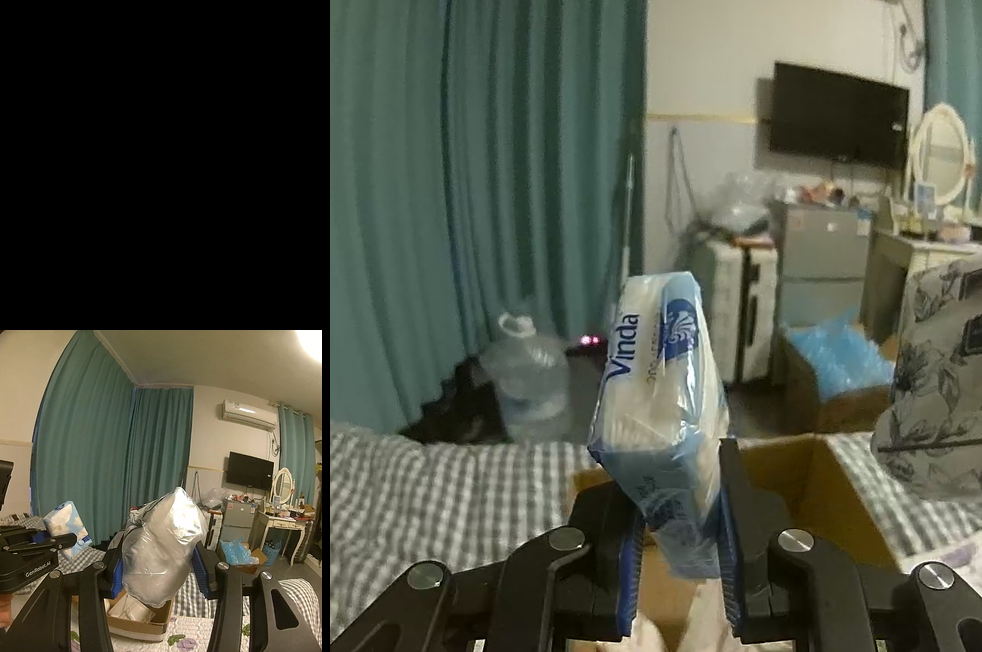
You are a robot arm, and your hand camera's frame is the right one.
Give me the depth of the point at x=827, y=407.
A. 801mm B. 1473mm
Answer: B.
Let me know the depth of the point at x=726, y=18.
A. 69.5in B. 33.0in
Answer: A.
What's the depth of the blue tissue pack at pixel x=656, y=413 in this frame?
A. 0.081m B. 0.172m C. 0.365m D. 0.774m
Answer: A.
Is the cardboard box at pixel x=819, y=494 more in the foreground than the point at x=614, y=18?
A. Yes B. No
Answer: A.
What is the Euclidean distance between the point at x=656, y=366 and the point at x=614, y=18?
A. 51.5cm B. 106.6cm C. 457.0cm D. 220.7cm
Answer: D.
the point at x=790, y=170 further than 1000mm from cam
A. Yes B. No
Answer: A.
